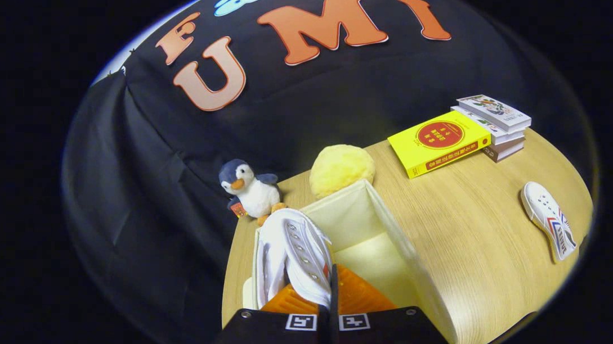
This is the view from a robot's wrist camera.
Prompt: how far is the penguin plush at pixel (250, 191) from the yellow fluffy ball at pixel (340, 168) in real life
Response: 27.0 cm

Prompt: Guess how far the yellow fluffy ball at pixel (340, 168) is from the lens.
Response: 39.7 cm

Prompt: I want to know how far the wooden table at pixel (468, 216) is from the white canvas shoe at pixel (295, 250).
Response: 34.5 cm

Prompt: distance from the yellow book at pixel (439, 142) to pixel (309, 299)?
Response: 47.5 cm

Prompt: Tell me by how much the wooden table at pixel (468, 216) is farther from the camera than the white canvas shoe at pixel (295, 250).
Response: 12.4 cm

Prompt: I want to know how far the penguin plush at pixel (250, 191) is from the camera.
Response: 50.9 cm

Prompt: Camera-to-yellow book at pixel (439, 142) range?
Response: 37.2 cm

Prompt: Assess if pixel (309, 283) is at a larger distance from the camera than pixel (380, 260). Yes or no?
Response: no

